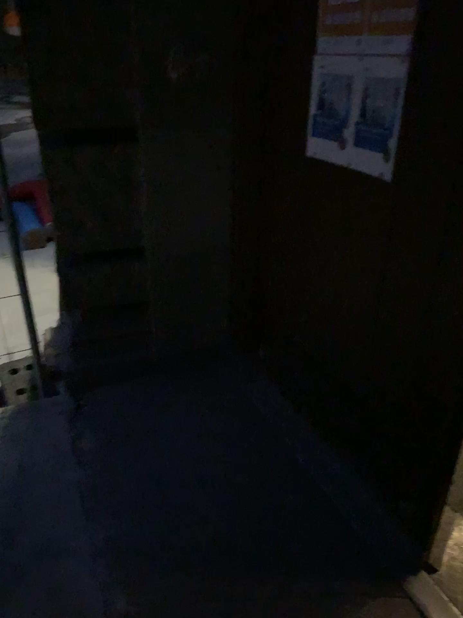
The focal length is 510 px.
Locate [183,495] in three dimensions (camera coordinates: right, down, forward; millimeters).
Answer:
(-170, 691, 1839)

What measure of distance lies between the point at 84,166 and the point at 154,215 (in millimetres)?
338

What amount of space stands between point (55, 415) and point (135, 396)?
355 millimetres

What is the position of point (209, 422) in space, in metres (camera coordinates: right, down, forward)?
(-0.09, 0.52, 2.20)

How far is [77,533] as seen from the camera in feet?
5.58

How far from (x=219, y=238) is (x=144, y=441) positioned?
93 centimetres

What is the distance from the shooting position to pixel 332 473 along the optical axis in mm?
1911

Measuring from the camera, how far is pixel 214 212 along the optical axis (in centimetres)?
225

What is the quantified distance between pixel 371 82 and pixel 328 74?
0.77 ft

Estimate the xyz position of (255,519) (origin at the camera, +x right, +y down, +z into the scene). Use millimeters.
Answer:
(85, 737, 1742)

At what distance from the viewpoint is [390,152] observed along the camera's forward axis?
1.37m

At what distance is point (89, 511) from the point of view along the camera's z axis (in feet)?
5.84

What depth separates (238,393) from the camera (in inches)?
94.0

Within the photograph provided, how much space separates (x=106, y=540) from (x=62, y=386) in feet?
3.05

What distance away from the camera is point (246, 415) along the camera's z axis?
2.24 meters

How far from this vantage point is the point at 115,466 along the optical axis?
6.46 feet

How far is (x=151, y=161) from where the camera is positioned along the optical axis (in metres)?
2.08

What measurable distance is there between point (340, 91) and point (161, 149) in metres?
0.79
